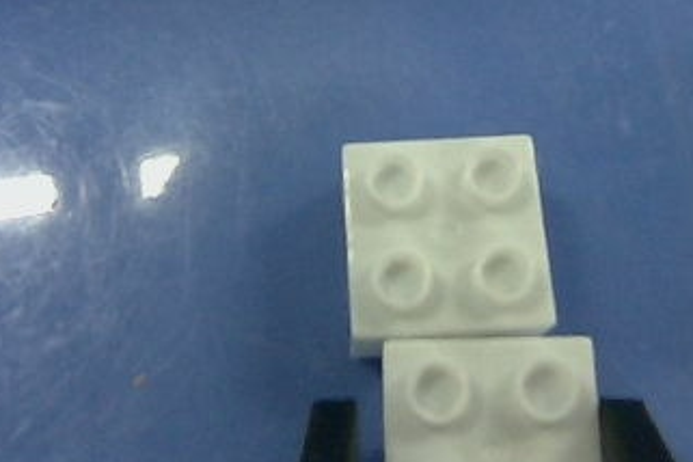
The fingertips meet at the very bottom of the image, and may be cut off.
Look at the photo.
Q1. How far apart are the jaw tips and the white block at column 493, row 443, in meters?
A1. 0.014m

